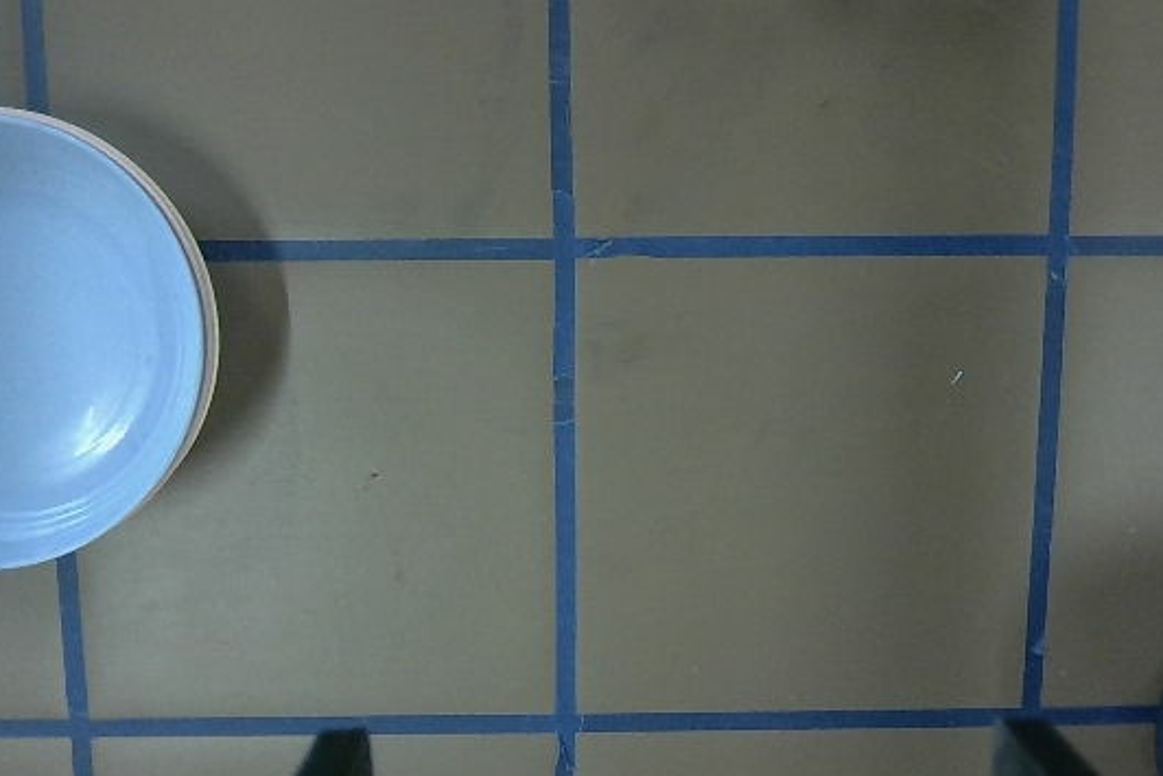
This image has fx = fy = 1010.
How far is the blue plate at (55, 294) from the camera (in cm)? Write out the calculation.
Real size ≈ 19.7 cm
Edge pixels: (56, 121), (56, 556)
Apparent size = 556 - 121 = 435 px
Distance = focal length * real size / apparent size = 1010 * 19.7 / 435 = 45.7 cm
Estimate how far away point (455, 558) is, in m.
0.503
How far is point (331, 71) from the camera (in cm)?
47.3
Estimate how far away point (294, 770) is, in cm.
51.6
